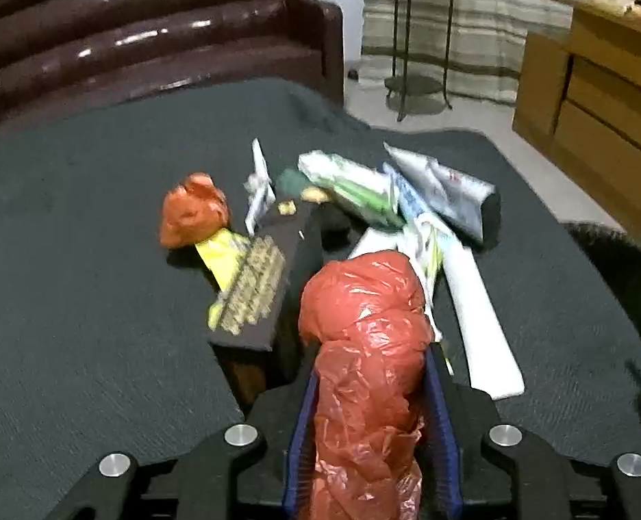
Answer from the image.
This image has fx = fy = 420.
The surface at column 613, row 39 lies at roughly 3.0 feet from the camera.
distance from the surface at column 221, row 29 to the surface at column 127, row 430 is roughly 6.6 feet
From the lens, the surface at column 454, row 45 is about 5.9 feet away.
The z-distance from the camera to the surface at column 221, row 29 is 5.7 feet.
